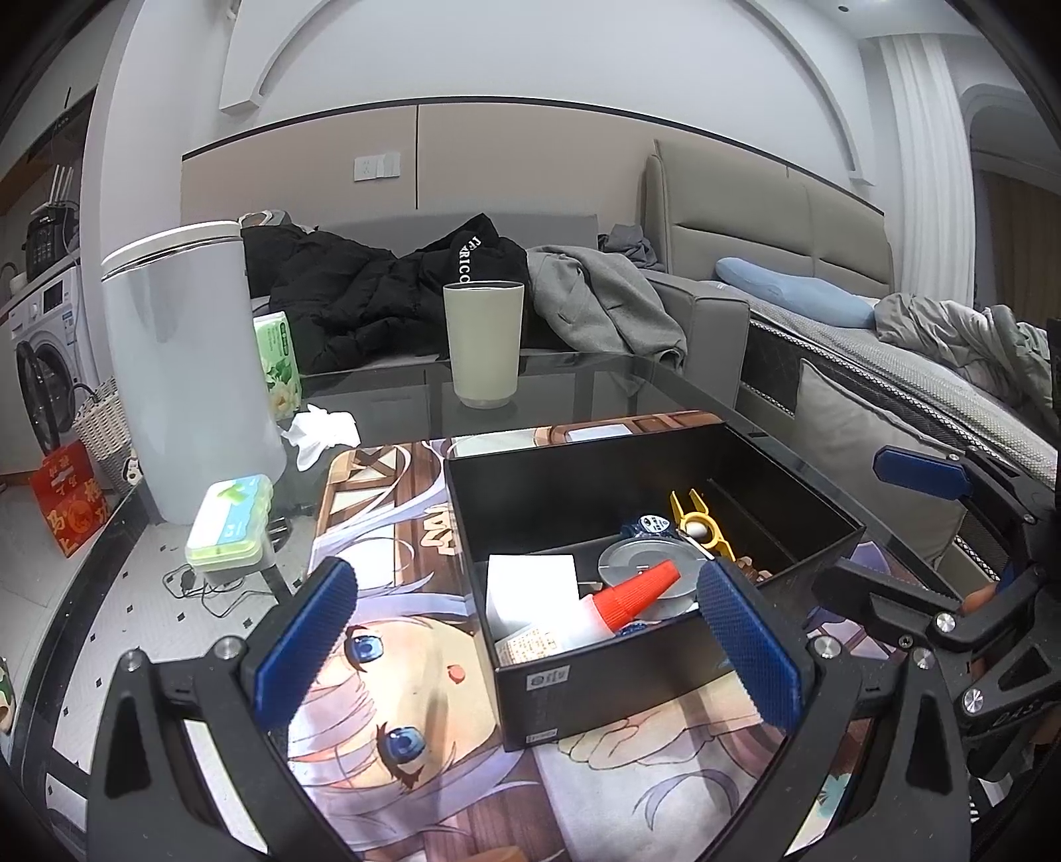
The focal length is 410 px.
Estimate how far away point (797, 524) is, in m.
0.18
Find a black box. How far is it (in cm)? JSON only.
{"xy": [565, 498], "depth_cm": 22.3}
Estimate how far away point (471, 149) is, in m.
1.20
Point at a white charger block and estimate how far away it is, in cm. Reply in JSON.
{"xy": [524, 587], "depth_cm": 17.9}
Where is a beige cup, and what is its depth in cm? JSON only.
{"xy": [484, 312], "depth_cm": 38.4}
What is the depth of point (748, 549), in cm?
21.4
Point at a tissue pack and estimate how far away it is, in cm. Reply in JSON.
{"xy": [274, 333], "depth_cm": 36.0}
